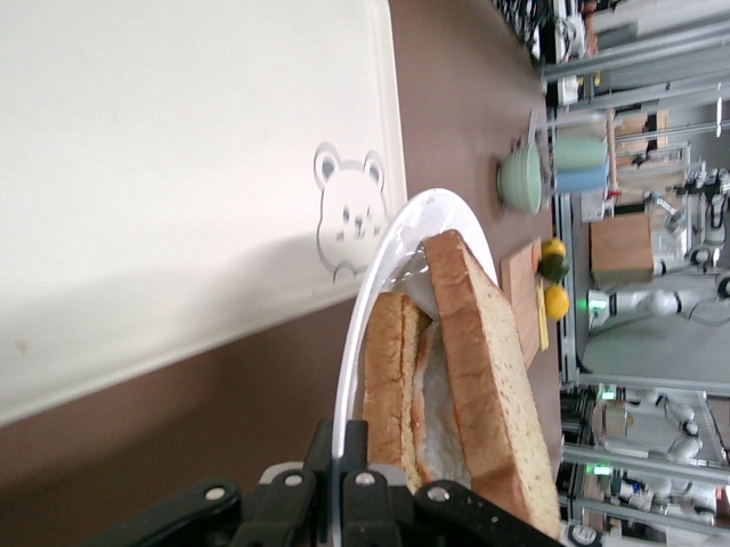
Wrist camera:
Need the closer of the spot at pixel (338, 326) and the spot at pixel (447, 482) to the camera. -> the spot at pixel (447, 482)
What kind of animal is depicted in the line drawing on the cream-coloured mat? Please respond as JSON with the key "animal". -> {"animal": "bear"}
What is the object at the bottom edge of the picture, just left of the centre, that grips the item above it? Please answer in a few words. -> A black robotic gripper
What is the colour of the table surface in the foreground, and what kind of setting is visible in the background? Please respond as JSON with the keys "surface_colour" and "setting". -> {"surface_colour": "brown", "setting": "robotics laboratory or workshop"}
